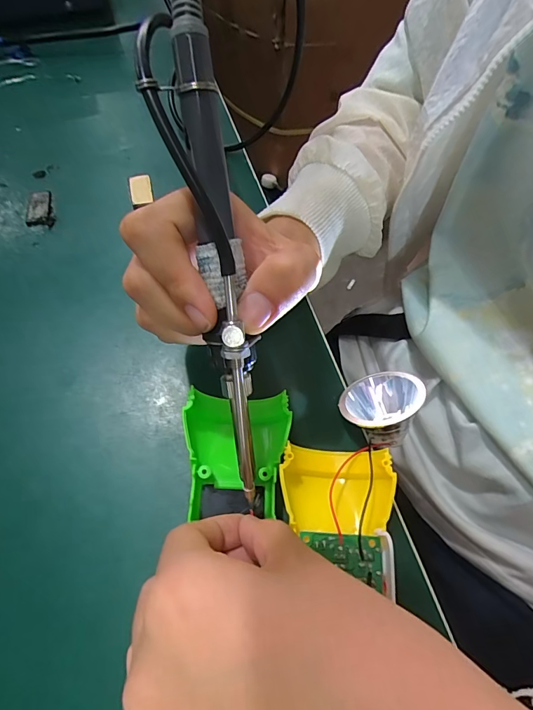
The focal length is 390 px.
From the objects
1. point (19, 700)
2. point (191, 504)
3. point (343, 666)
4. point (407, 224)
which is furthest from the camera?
point (19, 700)

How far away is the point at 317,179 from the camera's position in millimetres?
244

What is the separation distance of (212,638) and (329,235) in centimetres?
20.4

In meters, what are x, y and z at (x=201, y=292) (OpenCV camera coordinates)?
(-0.024, -0.023, 0.146)

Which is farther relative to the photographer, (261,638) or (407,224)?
(407,224)

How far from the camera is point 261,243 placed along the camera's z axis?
0.557ft

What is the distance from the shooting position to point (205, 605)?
0.323ft

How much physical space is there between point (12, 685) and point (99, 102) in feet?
1.82

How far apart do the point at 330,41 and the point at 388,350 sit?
0.70 m

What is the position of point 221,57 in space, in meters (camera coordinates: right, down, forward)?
(-0.089, -0.596, 0.781)

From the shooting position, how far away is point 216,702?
0.286ft

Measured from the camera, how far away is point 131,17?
446 mm

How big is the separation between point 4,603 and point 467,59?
599mm

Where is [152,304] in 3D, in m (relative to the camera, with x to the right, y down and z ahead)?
(-0.044, -0.020, 0.153)

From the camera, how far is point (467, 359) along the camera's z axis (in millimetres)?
259

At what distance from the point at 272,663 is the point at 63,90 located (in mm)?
428

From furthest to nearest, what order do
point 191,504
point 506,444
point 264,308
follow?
point 506,444, point 191,504, point 264,308

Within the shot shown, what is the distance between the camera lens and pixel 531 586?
0.27m

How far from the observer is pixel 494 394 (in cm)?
24.8

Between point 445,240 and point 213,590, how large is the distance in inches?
11.07

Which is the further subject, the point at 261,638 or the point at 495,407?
the point at 495,407

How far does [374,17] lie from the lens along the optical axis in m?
0.74

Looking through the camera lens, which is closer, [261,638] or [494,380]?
[261,638]
